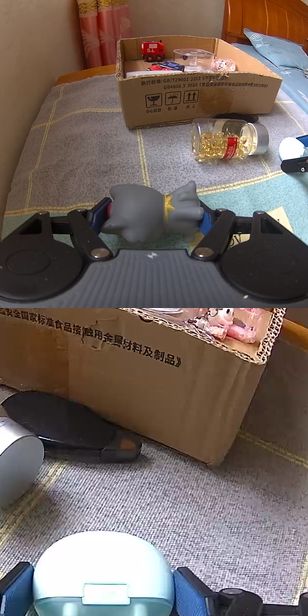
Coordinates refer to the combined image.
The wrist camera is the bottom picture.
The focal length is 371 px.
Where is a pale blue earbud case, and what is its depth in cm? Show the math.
Position in the image: (104, 587)
Opposite edges: (33, 588), (173, 588)
Size in the image = 173 - 33 = 140 px
True size ~ 4.9 cm
Depth = focal length * true size / size in the image = 371 * 4.9 / 140 = 13.0 cm
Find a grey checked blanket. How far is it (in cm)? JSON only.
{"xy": [265, 494], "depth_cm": 20.1}
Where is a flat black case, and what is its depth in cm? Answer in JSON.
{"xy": [66, 424], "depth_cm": 20.5}
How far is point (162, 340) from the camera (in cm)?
15.9
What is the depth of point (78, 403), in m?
0.22
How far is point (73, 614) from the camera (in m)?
0.12
